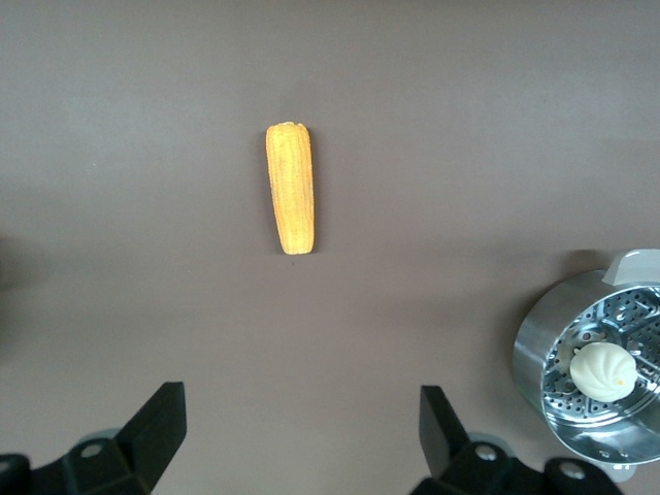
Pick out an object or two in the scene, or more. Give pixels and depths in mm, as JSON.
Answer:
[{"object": "steel bowl", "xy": [557, 320], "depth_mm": 482}]

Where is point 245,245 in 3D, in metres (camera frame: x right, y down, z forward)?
(-0.112, -0.004, 0.515)

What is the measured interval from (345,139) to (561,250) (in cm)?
31.9

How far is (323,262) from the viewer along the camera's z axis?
522 millimetres

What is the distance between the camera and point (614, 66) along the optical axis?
1.573 ft

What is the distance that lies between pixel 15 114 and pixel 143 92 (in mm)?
157

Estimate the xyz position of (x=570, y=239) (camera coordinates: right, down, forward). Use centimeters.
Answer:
(31.4, -1.2, 52.3)

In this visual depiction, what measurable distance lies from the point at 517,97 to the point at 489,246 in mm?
188

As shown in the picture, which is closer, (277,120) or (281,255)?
(277,120)

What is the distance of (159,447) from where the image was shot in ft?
0.41

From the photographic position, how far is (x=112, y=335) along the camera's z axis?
53.5 centimetres

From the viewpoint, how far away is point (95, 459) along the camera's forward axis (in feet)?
0.33

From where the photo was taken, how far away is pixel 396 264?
524 mm

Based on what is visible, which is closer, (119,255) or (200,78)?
(200,78)

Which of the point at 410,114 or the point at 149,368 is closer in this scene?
the point at 410,114

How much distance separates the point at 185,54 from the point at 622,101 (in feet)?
1.75

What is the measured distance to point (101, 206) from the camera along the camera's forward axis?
50.0cm

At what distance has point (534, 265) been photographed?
1.734 ft
